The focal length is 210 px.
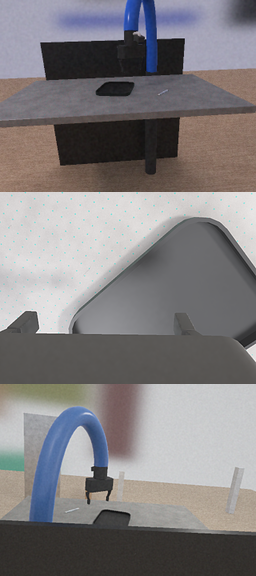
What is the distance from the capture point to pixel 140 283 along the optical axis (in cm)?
24.9

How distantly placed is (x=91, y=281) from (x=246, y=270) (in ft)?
0.580

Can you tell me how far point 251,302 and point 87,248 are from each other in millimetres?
200

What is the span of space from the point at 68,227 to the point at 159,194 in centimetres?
10.2

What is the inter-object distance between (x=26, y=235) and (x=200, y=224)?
188 millimetres

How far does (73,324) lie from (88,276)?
5.9 centimetres

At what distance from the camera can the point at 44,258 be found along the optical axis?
0.245m

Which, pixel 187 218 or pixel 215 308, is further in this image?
pixel 215 308

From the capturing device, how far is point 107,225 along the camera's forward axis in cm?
23.1

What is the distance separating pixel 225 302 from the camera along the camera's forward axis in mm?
254

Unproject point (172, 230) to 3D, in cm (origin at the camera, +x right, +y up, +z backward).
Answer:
(4.6, 5.9, -22.1)

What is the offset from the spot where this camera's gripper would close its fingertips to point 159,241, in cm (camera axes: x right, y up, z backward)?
(5.0, 7.4, -6.4)

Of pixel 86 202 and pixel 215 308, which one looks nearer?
pixel 86 202

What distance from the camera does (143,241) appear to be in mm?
235

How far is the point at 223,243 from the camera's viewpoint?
0.758 feet

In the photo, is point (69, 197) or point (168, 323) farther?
point (168, 323)

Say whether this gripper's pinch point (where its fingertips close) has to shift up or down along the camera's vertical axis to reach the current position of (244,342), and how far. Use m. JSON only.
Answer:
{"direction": "down", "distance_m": 0.042}

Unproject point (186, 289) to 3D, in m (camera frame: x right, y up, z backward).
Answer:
(0.068, -0.001, -0.249)

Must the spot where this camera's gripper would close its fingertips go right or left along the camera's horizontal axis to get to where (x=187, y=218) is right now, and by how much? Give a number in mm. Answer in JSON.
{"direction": "right", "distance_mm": 79}

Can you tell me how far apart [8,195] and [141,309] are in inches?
7.47

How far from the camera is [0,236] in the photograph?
23.8 cm

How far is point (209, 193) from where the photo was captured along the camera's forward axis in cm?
21.8

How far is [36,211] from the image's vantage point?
22.8 centimetres

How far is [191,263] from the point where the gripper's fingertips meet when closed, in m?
0.128

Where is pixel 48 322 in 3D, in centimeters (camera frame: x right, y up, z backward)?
(-10.1, -4.4, -27.3)
